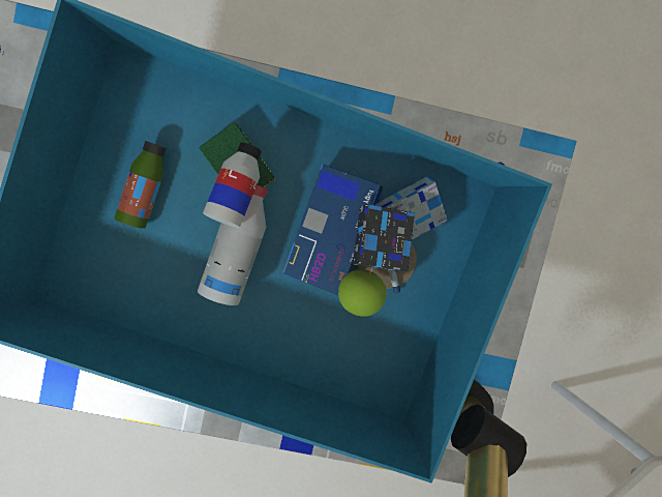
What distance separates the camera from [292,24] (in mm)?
1369

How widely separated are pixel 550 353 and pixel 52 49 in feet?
4.702

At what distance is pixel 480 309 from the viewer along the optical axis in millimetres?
686

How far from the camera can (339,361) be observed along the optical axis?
80.4 centimetres

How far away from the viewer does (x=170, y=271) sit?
774 mm

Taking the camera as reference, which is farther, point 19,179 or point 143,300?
point 143,300

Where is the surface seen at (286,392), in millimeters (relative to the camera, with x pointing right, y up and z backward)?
(-66, -211, -759)

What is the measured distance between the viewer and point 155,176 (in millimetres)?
722

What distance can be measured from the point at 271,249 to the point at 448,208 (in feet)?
0.900

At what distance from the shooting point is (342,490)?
1526mm

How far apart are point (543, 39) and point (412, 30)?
1.184ft

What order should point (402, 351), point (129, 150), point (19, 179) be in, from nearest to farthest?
point (19, 179)
point (129, 150)
point (402, 351)

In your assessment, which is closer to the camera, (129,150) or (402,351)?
(129,150)

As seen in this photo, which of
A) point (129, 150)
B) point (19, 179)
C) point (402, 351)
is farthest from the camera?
point (402, 351)

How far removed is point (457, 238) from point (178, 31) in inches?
38.86

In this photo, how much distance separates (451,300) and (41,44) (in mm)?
703

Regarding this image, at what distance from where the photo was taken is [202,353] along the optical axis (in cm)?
79.0

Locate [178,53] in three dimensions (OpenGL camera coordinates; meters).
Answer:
(-0.189, 0.242, -0.643)

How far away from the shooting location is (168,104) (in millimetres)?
747

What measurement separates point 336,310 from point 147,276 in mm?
288

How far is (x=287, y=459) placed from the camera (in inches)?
59.30

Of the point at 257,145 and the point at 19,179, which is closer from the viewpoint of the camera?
the point at 19,179

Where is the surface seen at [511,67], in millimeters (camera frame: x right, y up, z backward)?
(492, 492, -1411)
